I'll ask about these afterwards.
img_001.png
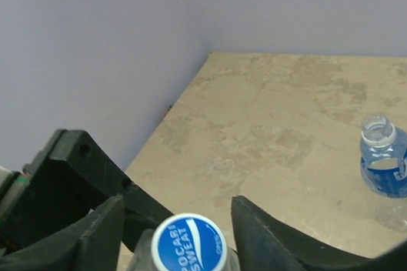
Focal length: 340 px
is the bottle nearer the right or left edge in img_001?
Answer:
right
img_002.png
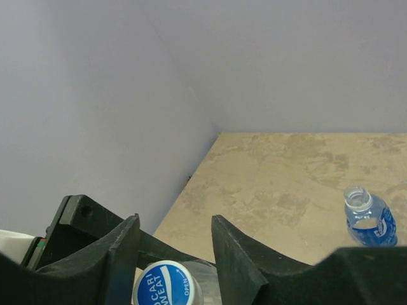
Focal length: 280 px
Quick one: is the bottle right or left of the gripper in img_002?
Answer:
right
